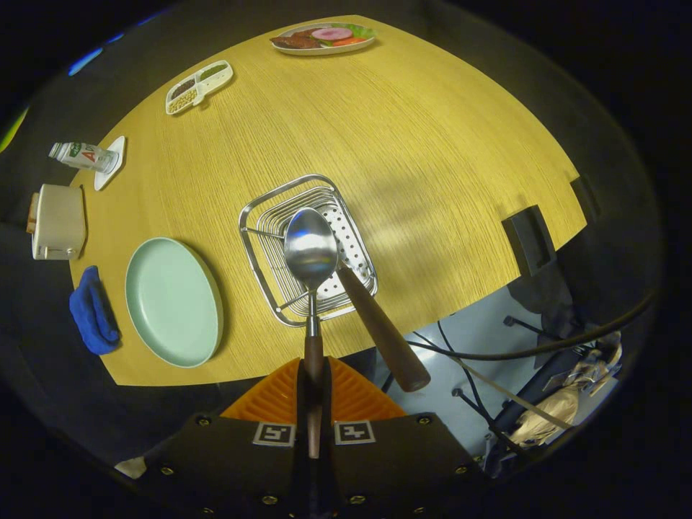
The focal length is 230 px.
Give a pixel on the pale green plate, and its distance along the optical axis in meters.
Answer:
(174,300), 0.254 meters

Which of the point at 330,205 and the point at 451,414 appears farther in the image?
the point at 451,414

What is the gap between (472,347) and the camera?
95.7 centimetres

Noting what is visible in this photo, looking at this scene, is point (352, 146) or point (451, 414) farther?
point (451, 414)

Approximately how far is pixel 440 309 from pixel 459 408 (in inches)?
49.32

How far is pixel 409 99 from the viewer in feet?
0.76

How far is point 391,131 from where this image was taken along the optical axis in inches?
9.27

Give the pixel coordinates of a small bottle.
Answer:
[81,154]

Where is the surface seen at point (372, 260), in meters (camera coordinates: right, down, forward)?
(0.027, 0.001, 0.240)

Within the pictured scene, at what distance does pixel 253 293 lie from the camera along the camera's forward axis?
25.0 cm

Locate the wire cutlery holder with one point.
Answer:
(257, 215)

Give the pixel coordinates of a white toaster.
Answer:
[59,221]

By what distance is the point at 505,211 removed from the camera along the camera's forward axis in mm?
224

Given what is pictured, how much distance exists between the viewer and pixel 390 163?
0.777 ft

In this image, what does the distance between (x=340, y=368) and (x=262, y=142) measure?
0.30m

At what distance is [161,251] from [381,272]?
0.30 m

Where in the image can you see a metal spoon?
(311, 249)

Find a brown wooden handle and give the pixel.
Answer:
(387,336)

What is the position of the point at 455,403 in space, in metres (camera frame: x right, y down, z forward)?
(0.639, 0.884, 0.916)

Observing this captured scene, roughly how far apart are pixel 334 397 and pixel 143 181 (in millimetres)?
454

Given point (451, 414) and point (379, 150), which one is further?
point (451, 414)

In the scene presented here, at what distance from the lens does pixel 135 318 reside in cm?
24.0

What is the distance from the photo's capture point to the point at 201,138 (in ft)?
0.84
